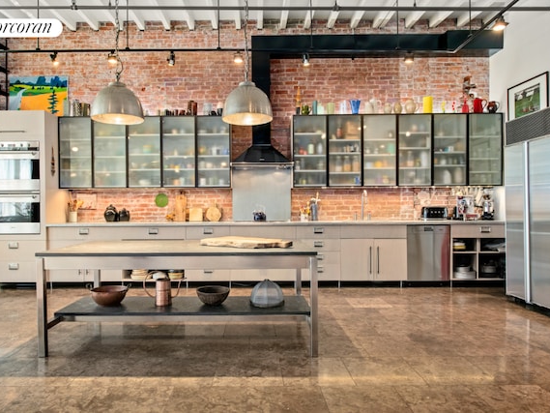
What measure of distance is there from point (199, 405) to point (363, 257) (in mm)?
4135

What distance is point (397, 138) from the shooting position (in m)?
6.60

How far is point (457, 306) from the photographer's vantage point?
16.7 ft

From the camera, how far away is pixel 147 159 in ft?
21.6

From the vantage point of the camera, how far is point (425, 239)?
244 inches

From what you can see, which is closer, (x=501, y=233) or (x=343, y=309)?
(x=343, y=309)

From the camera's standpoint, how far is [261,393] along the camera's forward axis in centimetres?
269

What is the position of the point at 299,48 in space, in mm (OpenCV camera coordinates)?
(389, -2550, 6427)

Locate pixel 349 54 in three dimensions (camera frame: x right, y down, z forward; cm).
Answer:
(125, -256, 673)

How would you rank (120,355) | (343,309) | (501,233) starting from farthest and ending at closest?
(501,233), (343,309), (120,355)

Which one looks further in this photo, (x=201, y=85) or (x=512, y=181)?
(x=201, y=85)

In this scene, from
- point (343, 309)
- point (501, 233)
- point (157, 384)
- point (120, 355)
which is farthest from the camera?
point (501, 233)

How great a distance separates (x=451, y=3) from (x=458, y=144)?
2171mm

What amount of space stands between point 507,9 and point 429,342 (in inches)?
157

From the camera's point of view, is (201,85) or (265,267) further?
(201,85)

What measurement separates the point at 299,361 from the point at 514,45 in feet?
19.7

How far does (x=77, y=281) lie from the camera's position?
6.15 m

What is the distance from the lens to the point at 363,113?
21.6 feet

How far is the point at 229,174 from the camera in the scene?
258 inches

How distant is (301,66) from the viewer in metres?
6.94

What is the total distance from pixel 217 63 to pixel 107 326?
474 cm

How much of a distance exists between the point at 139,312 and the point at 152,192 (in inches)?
149

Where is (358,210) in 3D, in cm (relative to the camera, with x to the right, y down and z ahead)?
(145, 7, 694)
